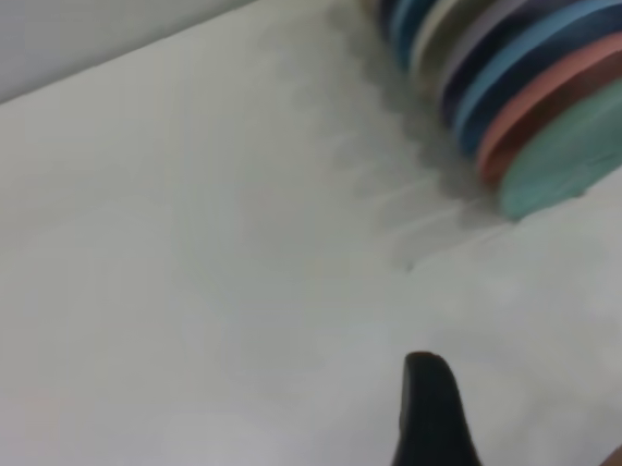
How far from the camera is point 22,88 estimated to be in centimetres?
63.1

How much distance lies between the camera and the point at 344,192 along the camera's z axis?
2.142 feet

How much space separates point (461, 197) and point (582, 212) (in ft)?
0.439

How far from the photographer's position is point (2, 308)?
54.0cm

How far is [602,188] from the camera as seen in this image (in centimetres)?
72.3

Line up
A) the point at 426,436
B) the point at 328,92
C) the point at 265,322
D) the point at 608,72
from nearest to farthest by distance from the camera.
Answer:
the point at 426,436 → the point at 608,72 → the point at 265,322 → the point at 328,92

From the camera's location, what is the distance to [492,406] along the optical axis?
23.34 inches

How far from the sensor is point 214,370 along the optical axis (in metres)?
0.556

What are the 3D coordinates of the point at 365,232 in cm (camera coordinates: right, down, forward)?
(5.2, -0.1, 63.9)

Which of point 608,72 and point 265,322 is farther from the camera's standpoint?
point 265,322

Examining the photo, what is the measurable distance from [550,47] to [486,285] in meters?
0.240

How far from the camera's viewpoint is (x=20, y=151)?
597 millimetres

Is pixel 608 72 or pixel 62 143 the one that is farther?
pixel 62 143

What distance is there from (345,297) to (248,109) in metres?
0.214

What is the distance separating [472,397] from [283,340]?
0.577ft

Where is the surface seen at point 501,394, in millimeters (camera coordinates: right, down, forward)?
(171, 146, 599)

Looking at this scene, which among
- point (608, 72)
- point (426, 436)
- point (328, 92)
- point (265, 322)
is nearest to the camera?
point (426, 436)

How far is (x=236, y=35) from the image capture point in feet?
2.300

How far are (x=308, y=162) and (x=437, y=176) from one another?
0.441 ft

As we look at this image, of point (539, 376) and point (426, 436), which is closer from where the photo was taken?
point (426, 436)

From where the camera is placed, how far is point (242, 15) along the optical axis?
71.3 cm

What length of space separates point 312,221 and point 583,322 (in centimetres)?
28.0

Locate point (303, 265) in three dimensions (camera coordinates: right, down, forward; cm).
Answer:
(-0.7, 3.0, 61.2)
